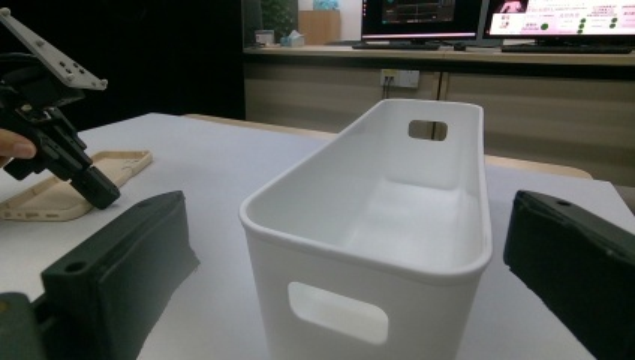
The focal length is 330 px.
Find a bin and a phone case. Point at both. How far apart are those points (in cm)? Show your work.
Bin: at (390, 225), depth ≈ 29.8 cm
Phone case: at (53, 200), depth ≈ 34.6 cm
Offset across the image ≈ 35.1 cm
Depth offset = 34.6 - 29.8 = 4.8 cm
Distance = sqrt(offset across the image^2 + depth offset^2) = sqrt(35.1^2 + 4.8^2) = 35.4 cm
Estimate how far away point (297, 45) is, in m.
2.03
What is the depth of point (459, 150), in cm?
34.6
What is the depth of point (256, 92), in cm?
186.6
